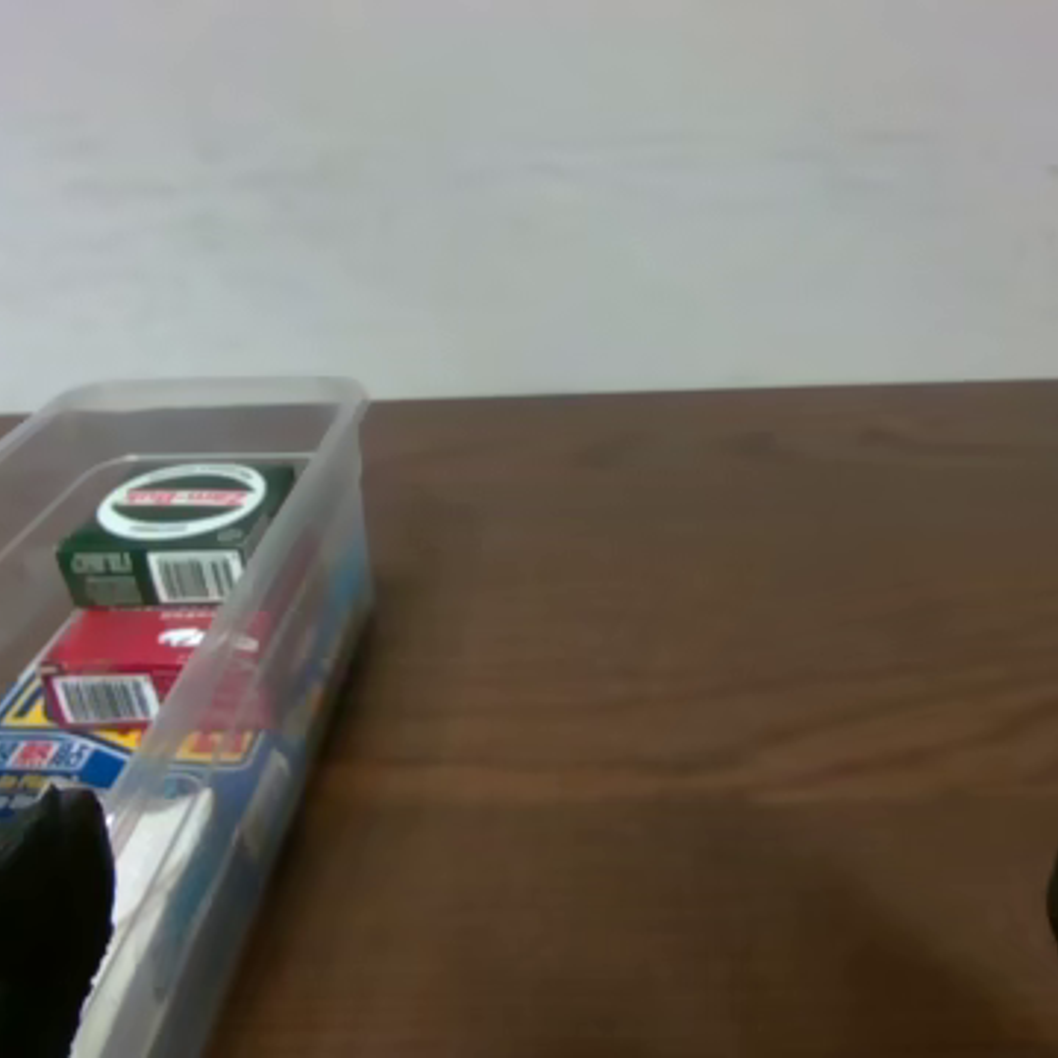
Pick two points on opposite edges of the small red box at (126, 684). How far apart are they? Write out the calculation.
Real size ≈ 3.8 cm
Edge pixels: (126, 609), (126, 727)
Size in pixels = 727 - 609 = 118 px
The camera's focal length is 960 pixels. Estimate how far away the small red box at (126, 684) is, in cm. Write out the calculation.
Depth = focal length × real size / size in pixels = 960 × 3.8 / 118 = 30.9 cm
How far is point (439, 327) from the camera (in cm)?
58.4
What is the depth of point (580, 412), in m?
0.590
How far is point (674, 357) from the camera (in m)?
0.587
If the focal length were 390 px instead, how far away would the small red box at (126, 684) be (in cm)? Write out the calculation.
Depth = focal length × real size / size in pixels = 390 × 3.8 / 118 = 12.6 cm
